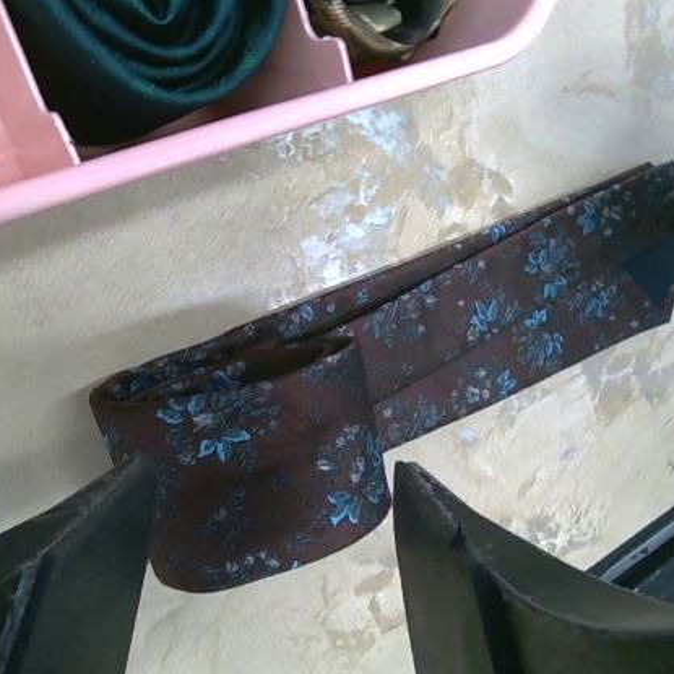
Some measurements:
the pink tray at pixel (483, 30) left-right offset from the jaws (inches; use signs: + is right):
+2
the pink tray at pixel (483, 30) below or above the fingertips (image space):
above
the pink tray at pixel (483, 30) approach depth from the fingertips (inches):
3
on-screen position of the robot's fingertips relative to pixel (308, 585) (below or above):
above
